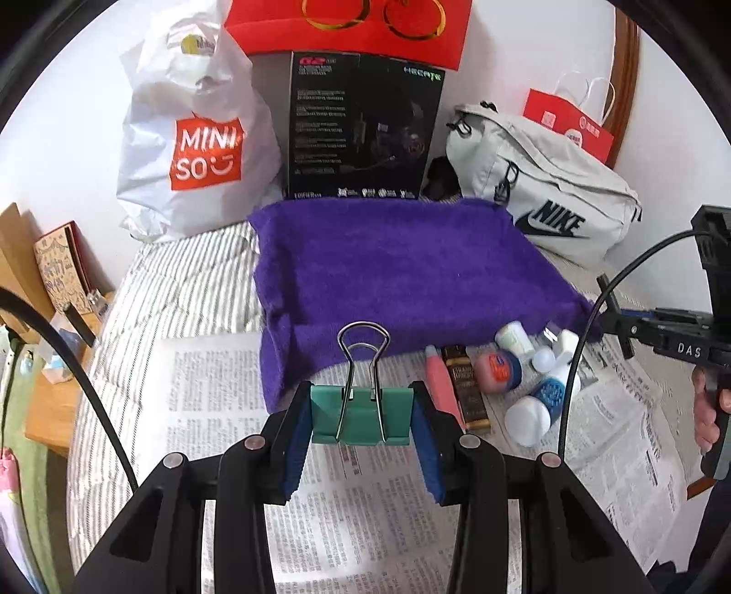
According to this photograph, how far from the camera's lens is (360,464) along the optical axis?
16.3 cm

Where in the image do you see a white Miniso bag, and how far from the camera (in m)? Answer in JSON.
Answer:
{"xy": [197, 136], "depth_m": 0.216}

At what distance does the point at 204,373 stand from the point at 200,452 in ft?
0.21

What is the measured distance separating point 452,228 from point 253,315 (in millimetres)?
286

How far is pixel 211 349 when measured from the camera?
20.6cm

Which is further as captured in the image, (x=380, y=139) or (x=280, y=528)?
(x=380, y=139)

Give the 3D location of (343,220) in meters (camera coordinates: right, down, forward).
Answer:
(-0.022, -0.120, 0.333)

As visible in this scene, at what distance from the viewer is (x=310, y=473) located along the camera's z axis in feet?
0.51

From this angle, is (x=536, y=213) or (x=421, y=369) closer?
(x=421, y=369)

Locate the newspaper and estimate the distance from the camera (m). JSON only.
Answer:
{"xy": [219, 402], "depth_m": 0.177}

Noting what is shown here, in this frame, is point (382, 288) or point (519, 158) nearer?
point (382, 288)

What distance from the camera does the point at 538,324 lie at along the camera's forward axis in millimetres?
237

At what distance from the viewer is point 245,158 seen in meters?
0.26

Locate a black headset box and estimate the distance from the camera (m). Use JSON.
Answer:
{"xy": [360, 128], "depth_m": 0.318}

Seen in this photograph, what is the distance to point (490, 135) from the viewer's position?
0.31m

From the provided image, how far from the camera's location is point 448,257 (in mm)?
323

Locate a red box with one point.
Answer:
(352, 23)

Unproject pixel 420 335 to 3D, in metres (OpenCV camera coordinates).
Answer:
(0.045, 0.014, 0.211)

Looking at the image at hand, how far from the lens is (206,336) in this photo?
21.4 centimetres

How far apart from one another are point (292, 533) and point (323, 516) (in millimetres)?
22

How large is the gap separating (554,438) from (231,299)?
318 millimetres

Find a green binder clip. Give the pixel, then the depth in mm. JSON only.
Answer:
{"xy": [360, 413], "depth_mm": 103}
